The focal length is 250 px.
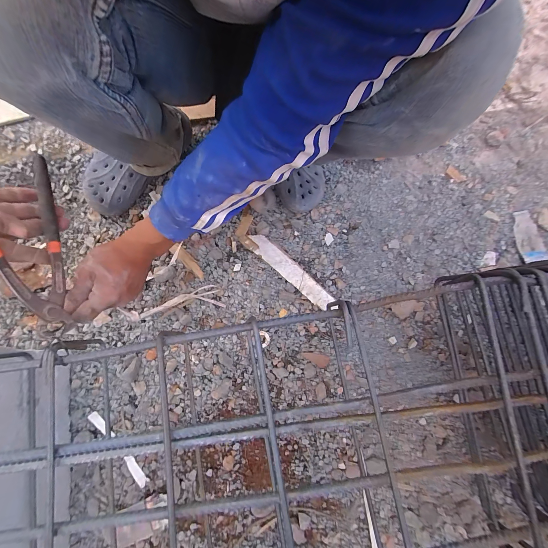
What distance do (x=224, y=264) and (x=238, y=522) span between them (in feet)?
1.503

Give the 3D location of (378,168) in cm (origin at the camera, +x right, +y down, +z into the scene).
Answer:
(23.7, -24.0, 57.7)

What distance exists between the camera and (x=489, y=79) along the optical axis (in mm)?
202

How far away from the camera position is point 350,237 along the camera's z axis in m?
0.547

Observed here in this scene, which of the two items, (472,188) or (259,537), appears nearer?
(259,537)

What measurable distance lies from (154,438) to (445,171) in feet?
2.334

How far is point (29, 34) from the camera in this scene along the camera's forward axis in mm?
155

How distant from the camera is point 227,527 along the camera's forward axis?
1.423ft

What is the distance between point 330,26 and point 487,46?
0.116 metres

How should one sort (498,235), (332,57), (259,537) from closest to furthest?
(332,57) → (259,537) → (498,235)

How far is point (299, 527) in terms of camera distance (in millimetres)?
427

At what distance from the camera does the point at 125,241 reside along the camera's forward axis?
1.081 ft

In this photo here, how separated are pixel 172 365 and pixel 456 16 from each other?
1.829 ft

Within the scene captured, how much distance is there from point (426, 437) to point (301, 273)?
1.250 ft

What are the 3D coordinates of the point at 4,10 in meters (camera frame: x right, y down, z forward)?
(-0.151, -0.148, 0.143)

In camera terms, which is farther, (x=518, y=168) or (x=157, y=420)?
(x=518, y=168)

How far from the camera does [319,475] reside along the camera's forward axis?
448 mm

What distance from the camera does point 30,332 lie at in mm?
490

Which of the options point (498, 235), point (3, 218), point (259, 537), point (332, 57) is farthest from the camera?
point (498, 235)

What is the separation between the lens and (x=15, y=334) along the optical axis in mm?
489

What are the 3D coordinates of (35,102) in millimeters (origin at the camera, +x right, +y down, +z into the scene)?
(-190, -136, 203)

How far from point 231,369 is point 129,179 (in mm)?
422

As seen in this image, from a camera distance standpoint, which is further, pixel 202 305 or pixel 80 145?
pixel 80 145
